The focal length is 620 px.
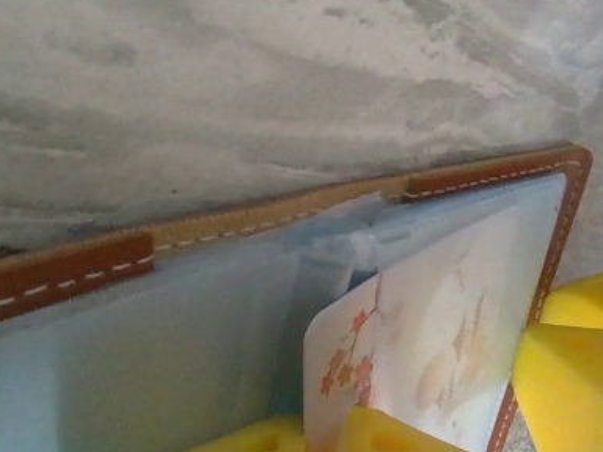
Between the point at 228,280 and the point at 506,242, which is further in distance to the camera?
the point at 506,242

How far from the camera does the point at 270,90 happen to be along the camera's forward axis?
2.92 inches

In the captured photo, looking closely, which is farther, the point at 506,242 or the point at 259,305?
the point at 506,242

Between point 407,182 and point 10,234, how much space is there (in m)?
0.057

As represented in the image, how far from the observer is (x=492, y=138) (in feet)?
0.354

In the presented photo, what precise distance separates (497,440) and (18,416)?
0.127m

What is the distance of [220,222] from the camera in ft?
0.248

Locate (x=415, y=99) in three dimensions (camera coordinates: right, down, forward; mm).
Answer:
(17, -19, 91)

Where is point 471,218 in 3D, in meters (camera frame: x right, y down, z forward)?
(0.028, -0.001, 0.102)

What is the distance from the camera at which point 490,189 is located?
0.355 ft

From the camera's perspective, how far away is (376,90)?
8.5 cm

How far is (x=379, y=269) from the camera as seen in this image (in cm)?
8.7

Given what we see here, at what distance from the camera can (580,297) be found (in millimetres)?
142

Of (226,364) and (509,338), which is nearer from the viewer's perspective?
(226,364)

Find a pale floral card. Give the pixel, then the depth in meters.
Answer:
(432,325), 0.103 meters

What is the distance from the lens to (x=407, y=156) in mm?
95

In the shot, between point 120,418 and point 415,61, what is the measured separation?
6.1 cm
